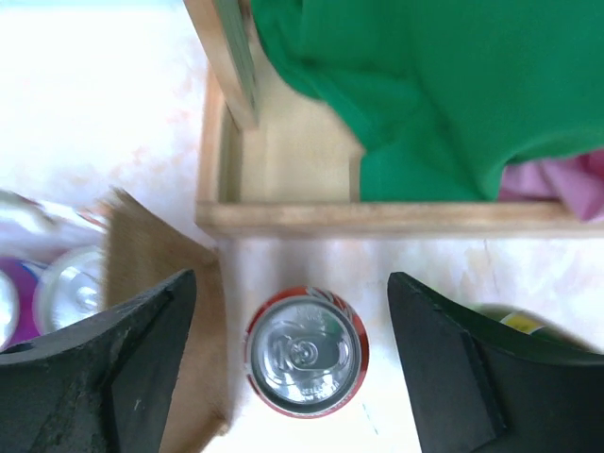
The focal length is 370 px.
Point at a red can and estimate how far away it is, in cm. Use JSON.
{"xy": [307, 342], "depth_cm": 17.4}
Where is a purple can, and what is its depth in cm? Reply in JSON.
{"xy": [20, 274], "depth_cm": 19.7}
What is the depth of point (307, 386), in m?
0.17
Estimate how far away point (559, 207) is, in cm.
24.5
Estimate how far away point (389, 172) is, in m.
0.28
